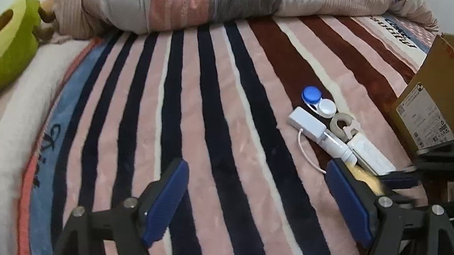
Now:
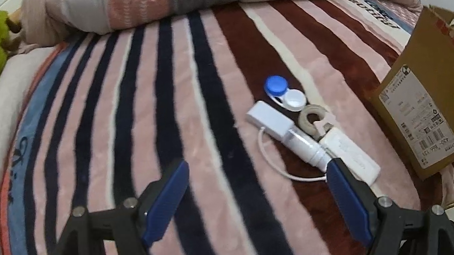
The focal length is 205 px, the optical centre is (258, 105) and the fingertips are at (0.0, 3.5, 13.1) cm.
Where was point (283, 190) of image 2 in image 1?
[317, 183]
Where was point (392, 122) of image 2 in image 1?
[407, 132]
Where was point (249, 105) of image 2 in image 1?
[289, 111]
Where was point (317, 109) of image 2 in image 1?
[345, 117]
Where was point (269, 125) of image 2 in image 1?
[306, 128]
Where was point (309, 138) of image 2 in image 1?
[339, 140]
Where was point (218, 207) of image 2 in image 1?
[263, 195]
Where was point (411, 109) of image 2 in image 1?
[423, 120]
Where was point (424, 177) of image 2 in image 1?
[432, 180]
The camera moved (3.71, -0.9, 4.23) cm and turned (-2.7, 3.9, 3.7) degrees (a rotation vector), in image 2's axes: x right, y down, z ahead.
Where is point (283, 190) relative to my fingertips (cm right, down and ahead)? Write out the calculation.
Match in image 1: (317, 183)
Lens distortion: too large to triangulate
Depth by eye ≈ 20.3 cm
Right of the camera ≈ 2.7 cm
Down from the camera ≈ 9.0 cm
From the fingertips = (right, down, depth) − fingertips = (2.7, 9.0, 20.3) − (0.0, 3.5, 13.1) = (2.7, 5.5, 7.2) cm
Is that point where the fingertips would close? no
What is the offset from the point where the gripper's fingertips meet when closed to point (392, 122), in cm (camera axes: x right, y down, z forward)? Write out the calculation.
Match in image 1: (407, 132)
Lens distortion: too large to triangulate
Depth by eye ≈ 24.9 cm
Right of the camera ≈ 19.4 cm
Down from the camera ≈ 2.5 cm
From the fingertips = (right, down, depth) − fingertips = (19.4, 2.5, 24.9) − (0.0, 3.5, 13.1) = (19.4, -1.0, 11.8) cm
Is that point where the fingertips would close? no
